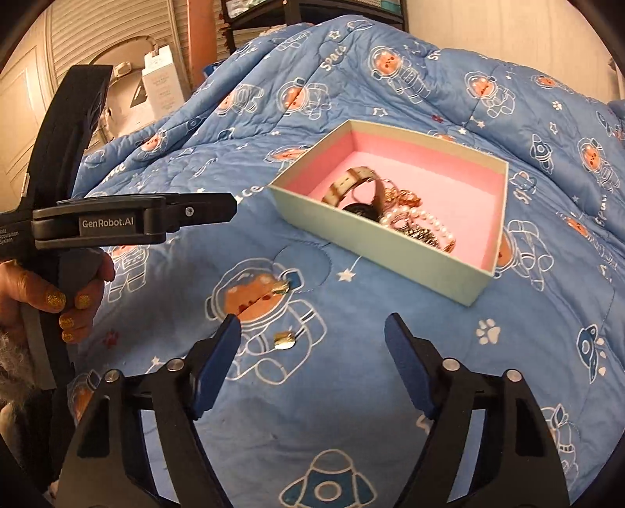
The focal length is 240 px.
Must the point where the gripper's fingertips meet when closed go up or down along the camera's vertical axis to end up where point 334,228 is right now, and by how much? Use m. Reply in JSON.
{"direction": "up", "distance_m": 0.056}

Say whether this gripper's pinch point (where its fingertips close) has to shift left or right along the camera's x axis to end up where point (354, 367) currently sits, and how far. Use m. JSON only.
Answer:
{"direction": "right", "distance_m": 0.025}

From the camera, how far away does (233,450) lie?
3.89 inches

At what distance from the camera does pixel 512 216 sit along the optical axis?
18.8 cm

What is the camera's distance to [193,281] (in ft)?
0.635

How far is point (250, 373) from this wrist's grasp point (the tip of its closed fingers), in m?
0.059

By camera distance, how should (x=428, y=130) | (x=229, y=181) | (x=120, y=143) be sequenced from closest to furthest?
1. (x=229, y=181)
2. (x=428, y=130)
3. (x=120, y=143)

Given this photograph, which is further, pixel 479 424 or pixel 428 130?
pixel 428 130

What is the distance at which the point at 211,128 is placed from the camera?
43.4cm

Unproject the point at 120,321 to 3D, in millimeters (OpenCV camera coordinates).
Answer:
(-173, 63, 160)

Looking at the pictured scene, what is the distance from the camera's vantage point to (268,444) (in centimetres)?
10.3

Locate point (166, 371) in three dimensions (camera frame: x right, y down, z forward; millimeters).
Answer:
(-50, 41, 64)

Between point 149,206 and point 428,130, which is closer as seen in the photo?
point 149,206

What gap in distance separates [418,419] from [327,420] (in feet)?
0.177

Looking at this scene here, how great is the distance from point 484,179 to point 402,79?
28.3 cm

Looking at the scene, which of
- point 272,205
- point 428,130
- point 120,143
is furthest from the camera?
point 120,143

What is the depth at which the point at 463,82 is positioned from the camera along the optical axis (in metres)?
0.287

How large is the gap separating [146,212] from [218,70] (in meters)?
0.620

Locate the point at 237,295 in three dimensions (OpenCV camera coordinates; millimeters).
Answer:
(-59, 35, 183)

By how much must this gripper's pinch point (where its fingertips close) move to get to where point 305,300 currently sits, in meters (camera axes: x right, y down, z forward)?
(-0.006, 0.000, 0.048)

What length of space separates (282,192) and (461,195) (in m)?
0.188

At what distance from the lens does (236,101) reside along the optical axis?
0.396 meters

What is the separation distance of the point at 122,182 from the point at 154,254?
1.035 ft

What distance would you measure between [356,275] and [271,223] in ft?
0.342

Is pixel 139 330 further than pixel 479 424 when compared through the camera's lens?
Yes

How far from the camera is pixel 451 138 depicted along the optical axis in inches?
13.31

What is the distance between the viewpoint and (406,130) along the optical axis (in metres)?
0.229
